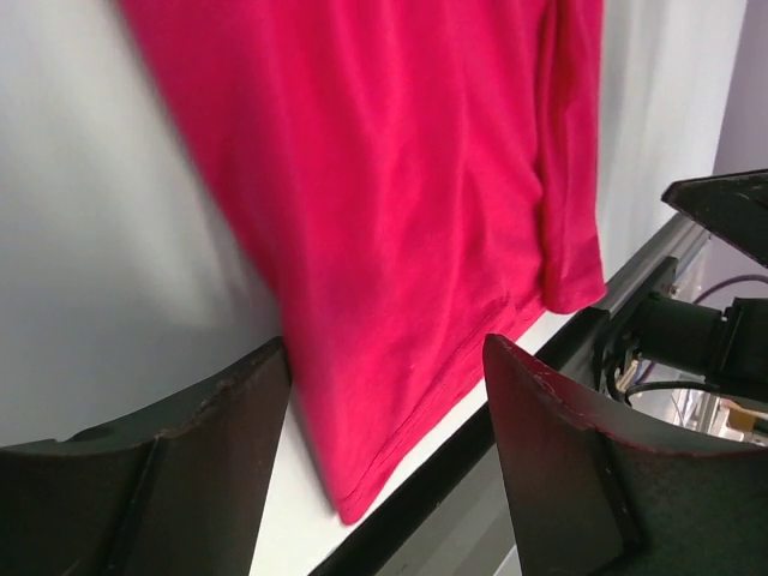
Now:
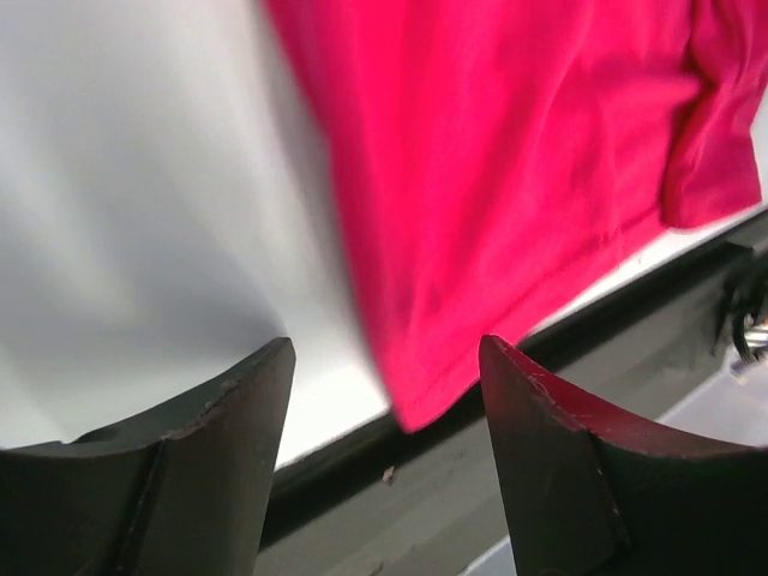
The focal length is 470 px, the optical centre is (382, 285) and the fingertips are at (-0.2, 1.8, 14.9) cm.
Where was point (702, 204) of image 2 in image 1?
[574, 294]
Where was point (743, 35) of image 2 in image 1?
[567, 160]
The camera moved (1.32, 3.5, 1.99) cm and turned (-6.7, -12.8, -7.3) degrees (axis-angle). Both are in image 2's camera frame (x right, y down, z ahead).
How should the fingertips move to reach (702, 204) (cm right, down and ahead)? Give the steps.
Match in image 1: (574, 294)
Lens distortion: small
Corrected for the turn = (574, 294) rotated by (6.7, 12.8, 7.3) degrees = (712, 271)
Parallax in y = 271 - 204 = 67 px
Pixels from centre = 271 - 285 = -14 px
Depth = (focal length * move down - pixels from centre * move ahead) / parallax = (470 * 3.5 - (-14) * 1.99) / 67 = (1645 - (-27.86)) / 67 = 1672.86 / 67 = 25.0 cm
Right of the camera ~ 17.4 cm
Down from the camera ~ -4.3 cm
From the fingertips = (right, down, depth) - fingertips = (17.4, -4.3, 25.0) - (-0.2, 1.8, 14.9) = (17.6, -6.1, 10.1) cm
Between the fingers? no
